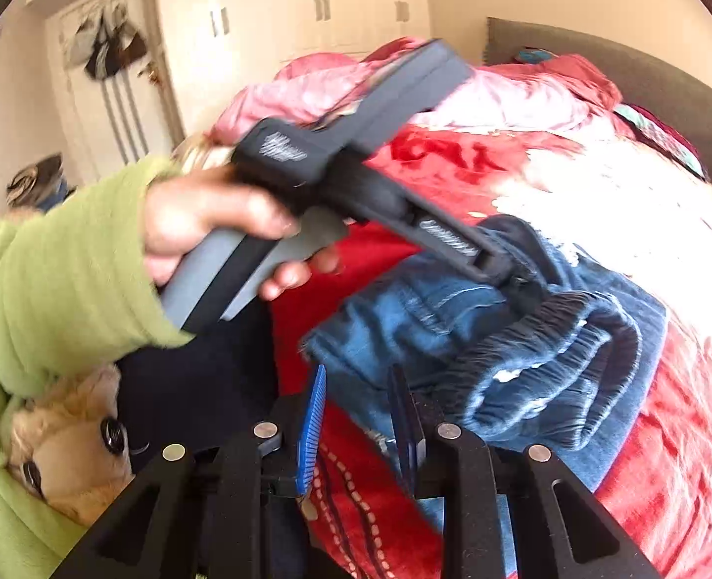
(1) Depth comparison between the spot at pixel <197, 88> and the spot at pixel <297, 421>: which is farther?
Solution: The spot at pixel <197, 88>
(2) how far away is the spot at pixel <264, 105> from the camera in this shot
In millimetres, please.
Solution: ~524 millimeters
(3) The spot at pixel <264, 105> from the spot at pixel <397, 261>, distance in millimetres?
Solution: ~502 millimeters
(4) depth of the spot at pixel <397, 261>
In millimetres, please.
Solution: ~246 millimeters
